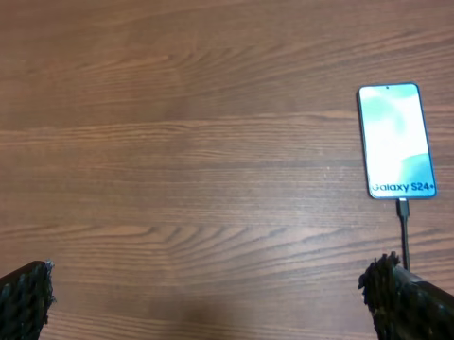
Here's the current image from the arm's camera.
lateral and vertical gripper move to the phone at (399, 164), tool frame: right by 257 millimeters, down by 93 millimeters
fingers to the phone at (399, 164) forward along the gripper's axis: 285 millimeters
